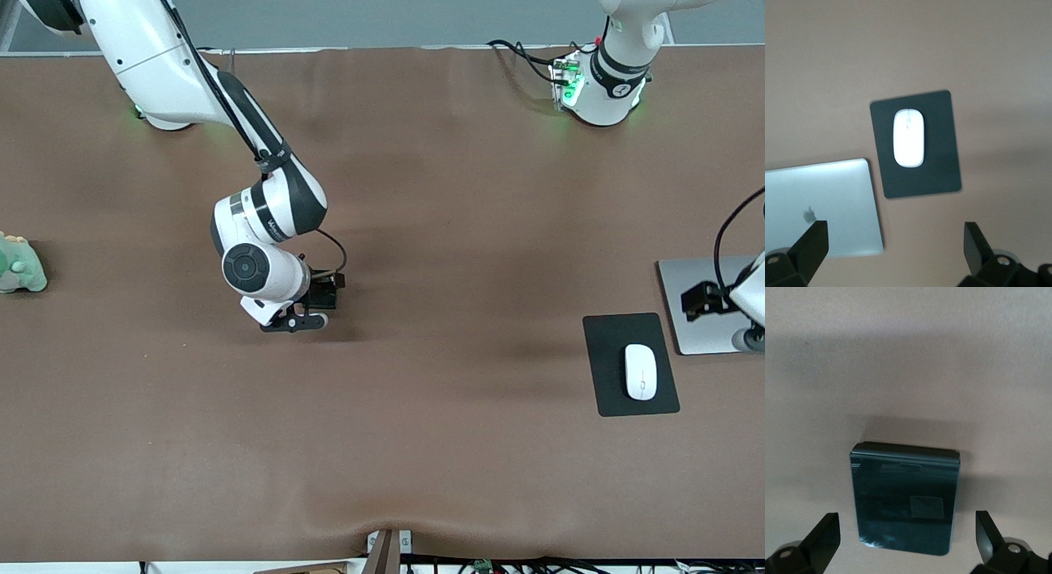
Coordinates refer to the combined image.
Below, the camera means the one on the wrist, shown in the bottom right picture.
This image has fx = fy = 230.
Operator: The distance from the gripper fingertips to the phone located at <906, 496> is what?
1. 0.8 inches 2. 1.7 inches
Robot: 1. 0.8 inches
